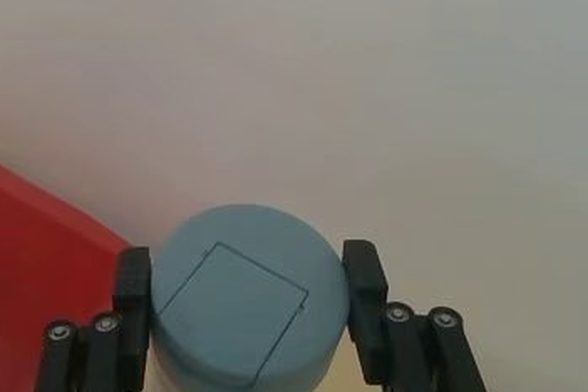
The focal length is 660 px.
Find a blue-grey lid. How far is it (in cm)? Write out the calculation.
Position in the image: (242, 297)
Opposite edges: (154, 313), (347, 298)
Size in pixels = √((347 − 154)² + (313 − 298)²) = 194 px
Physical size ≈ 4.6 cm
Depth = focal length × physical size / size in pixels = 660 × 4.6 / 194 = 15.6 cm
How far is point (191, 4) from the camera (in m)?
0.366
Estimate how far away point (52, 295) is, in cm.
38.1
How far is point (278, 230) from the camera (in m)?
0.168
